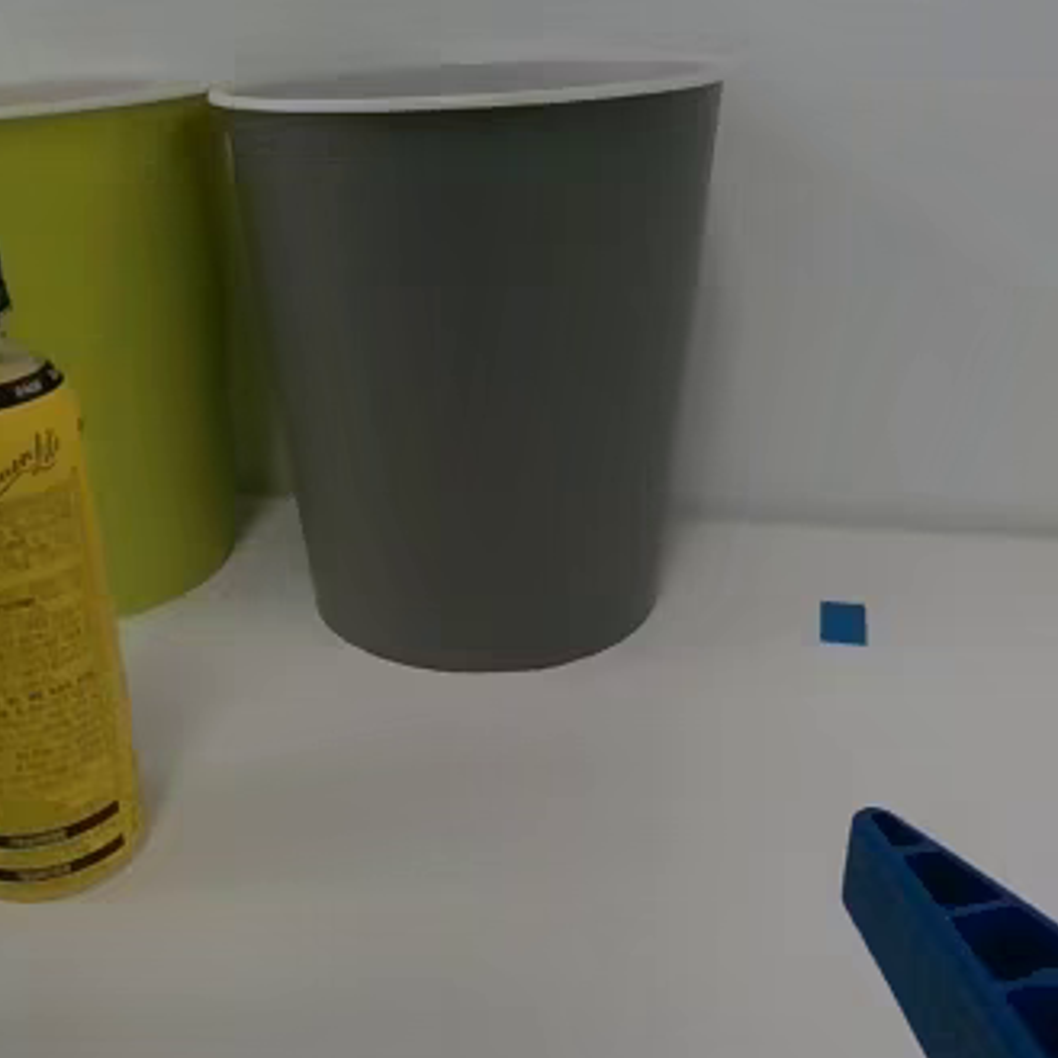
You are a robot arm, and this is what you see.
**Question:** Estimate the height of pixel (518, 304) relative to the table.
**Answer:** 15.6 cm

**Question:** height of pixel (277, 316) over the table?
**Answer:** 14.4 cm

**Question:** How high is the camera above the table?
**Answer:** 26.8 cm

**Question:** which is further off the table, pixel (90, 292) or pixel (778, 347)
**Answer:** Pixel (90, 292)

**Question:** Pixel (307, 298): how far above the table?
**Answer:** 15.5 cm

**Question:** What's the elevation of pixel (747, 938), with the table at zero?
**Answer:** 0.0 cm

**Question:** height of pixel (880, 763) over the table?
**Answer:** 0.0 cm

